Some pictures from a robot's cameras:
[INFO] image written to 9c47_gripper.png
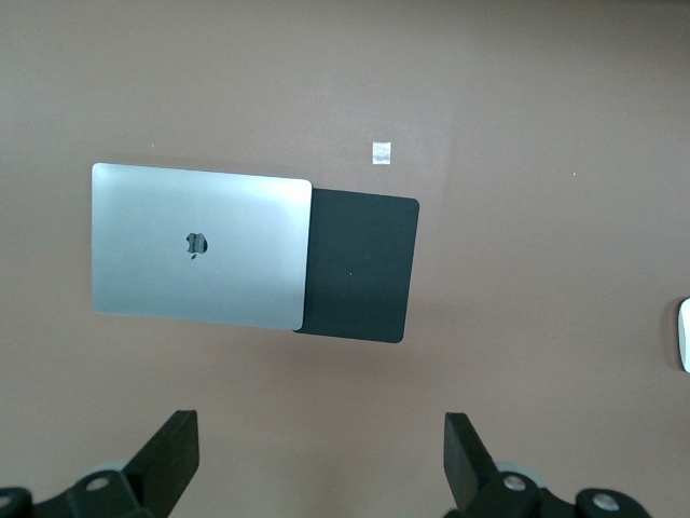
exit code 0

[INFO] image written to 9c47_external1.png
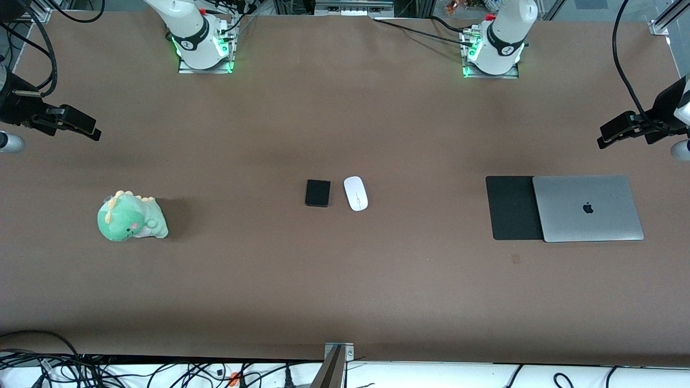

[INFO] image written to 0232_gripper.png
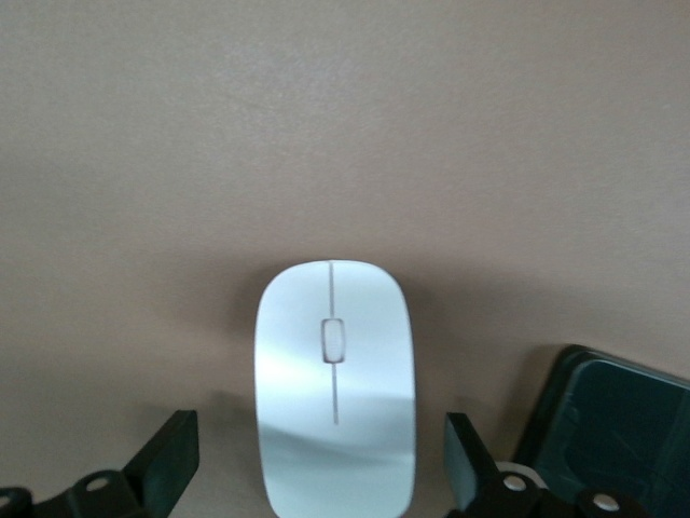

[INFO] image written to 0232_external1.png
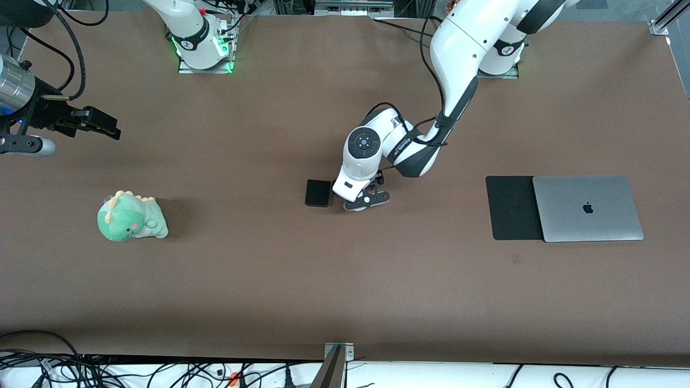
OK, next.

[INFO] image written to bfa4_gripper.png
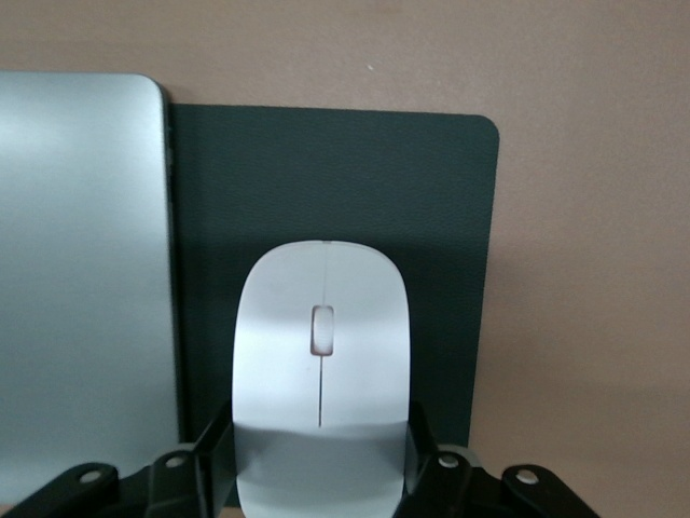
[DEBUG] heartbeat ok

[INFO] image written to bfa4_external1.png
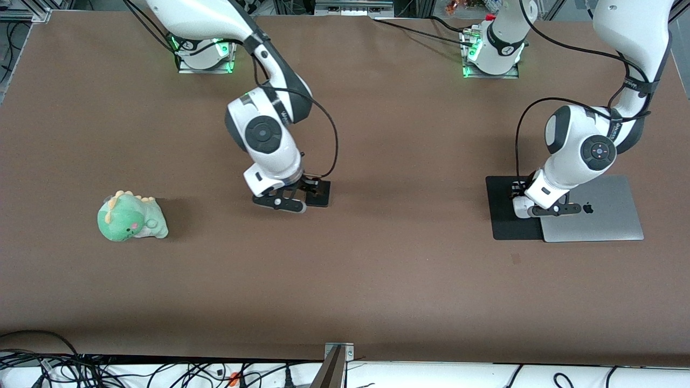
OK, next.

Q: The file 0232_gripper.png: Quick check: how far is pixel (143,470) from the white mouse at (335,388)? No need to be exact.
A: 3 in
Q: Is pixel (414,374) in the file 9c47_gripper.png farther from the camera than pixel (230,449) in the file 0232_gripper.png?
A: Yes
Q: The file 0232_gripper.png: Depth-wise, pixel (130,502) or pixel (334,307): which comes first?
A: Pixel (130,502)
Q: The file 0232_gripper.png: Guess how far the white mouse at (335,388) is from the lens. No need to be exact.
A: 6 in
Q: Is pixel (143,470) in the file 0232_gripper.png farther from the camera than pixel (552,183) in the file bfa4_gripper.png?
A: No
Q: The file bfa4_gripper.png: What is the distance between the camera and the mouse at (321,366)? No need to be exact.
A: 5 in
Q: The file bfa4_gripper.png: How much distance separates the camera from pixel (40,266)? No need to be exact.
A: 8 in
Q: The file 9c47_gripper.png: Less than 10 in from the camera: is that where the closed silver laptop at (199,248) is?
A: No
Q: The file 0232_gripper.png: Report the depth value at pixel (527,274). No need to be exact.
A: 7 in
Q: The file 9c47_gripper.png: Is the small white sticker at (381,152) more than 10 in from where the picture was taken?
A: Yes
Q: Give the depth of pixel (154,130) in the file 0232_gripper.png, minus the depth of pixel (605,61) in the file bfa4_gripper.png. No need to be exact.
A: -1 in
